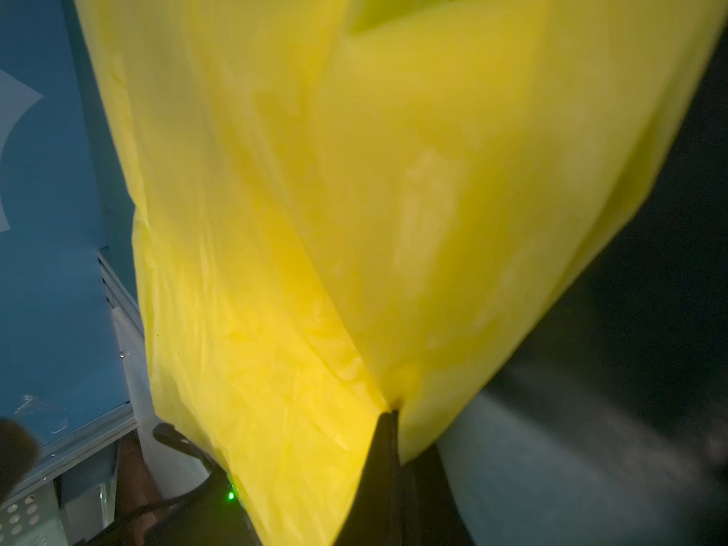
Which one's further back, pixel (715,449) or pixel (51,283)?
Pixel (51,283)
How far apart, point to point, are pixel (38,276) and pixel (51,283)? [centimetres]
About 1.5 centimeters
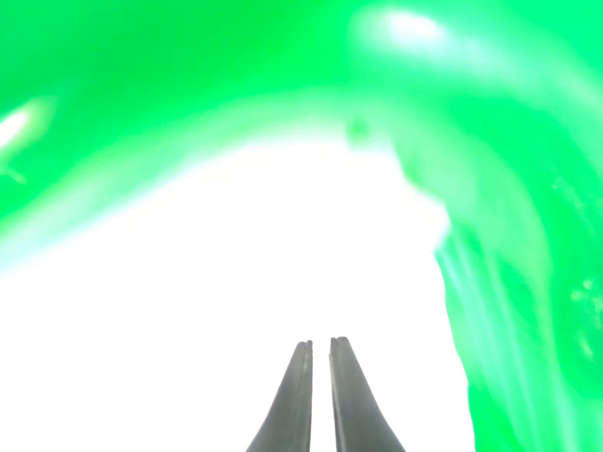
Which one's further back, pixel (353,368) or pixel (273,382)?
Pixel (273,382)
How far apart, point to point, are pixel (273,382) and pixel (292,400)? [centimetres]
About 13.8 centimeters
